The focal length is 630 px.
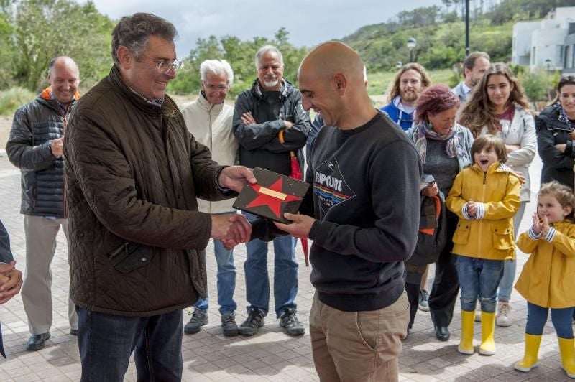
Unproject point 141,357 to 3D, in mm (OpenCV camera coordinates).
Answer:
(-737, 842, 3166)

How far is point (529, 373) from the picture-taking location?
14.7ft

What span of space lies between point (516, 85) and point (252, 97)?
7.74ft

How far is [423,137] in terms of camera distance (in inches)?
195

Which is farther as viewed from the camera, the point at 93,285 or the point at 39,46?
the point at 39,46

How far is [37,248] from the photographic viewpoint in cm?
511

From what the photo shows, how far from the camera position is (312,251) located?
116 inches

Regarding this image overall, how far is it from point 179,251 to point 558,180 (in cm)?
413

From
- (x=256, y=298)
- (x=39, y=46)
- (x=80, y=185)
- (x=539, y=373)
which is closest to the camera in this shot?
(x=80, y=185)

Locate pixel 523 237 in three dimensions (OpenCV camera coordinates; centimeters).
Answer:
(173, 34, 459)

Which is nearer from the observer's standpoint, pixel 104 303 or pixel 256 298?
pixel 104 303

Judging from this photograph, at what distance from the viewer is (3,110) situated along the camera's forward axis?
27688mm

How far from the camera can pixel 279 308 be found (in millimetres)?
5410

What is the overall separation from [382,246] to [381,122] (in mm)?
546

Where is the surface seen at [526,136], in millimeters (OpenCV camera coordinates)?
(2110, -479, 5547)

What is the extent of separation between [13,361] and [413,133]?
3.56 metres

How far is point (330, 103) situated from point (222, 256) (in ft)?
9.83

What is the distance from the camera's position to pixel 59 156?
4824mm

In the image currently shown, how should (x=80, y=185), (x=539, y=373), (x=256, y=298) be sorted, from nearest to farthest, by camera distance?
1. (x=80, y=185)
2. (x=539, y=373)
3. (x=256, y=298)

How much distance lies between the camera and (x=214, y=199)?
332cm

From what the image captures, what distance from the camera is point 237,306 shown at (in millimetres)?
5945

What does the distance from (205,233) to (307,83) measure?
2.64ft

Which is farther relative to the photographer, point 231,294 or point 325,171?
point 231,294
